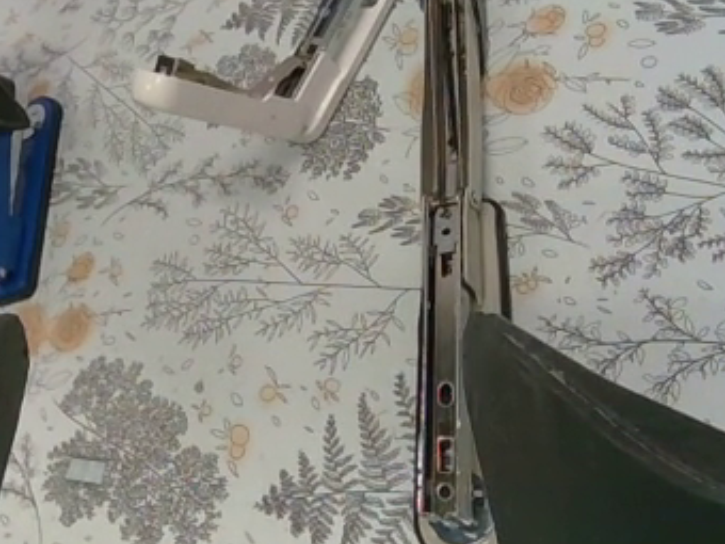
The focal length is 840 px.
Along the direction of approach, how far does the small blue stapler seen at x=9, y=173 lie ahead of the tips? Answer in a sentence.
The small blue stapler seen at x=9, y=173 lies ahead of the gripper tips, along the gripper axis, by 290mm.
What lateral offset separates the small blue stapler seen at x=9, y=173 from the gripper's fingertips? Answer in a sentence.
Laterally, the small blue stapler seen at x=9, y=173 lies away from the gripper tips by 154mm to the left.
